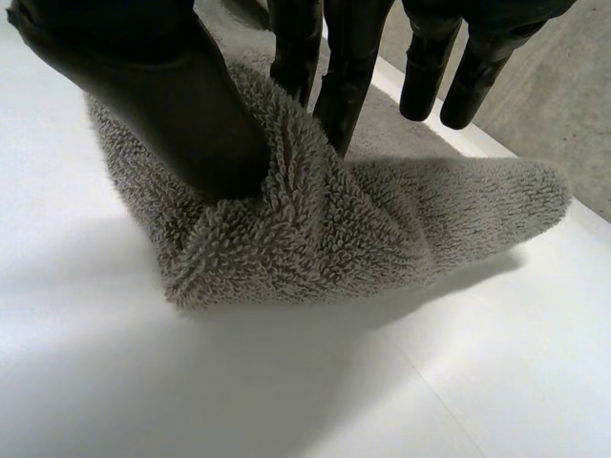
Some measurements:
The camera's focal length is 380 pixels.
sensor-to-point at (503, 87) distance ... 0.60m
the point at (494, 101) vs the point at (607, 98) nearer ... the point at (607, 98)
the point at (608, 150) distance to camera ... 0.51m
